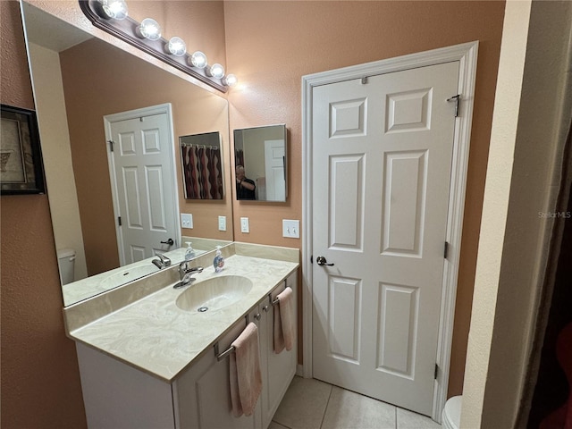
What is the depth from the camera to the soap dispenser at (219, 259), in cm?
156.3
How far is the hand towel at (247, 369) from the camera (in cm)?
98.5
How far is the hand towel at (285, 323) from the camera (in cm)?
136.9
